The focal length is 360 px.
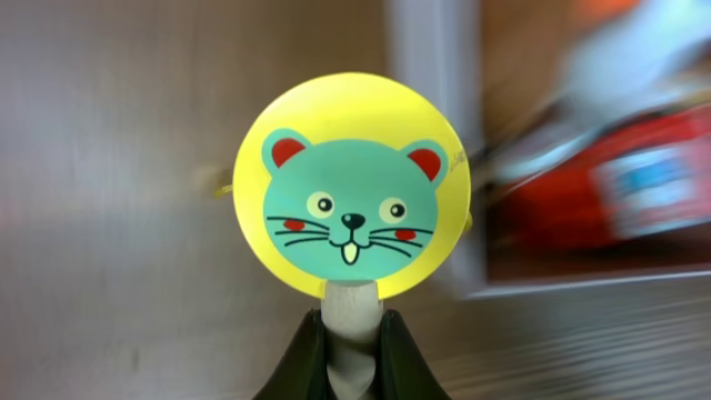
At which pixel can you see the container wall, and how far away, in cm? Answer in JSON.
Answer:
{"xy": [438, 67], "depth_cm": 23.2}

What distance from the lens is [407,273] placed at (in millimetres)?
85

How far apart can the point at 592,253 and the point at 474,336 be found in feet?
0.31

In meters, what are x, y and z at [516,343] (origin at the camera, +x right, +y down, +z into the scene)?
(0.110, 0.098, 0.246)

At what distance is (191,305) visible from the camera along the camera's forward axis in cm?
21.9

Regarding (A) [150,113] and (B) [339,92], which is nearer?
(B) [339,92]

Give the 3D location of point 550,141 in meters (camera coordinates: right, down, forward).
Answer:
(0.110, -0.033, 0.202)

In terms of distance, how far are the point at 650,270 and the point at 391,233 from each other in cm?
15.2

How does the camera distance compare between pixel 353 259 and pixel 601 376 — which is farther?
pixel 601 376

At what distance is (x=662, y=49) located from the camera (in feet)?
0.58

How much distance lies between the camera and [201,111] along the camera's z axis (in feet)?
0.71

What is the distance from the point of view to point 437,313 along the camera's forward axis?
0.782 ft

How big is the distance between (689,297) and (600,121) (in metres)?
0.17

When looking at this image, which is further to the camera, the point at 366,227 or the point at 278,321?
the point at 278,321

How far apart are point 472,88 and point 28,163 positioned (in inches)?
10.68

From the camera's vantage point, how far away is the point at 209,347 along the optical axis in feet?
0.72

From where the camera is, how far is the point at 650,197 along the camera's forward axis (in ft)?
0.54

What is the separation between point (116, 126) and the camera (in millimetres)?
210
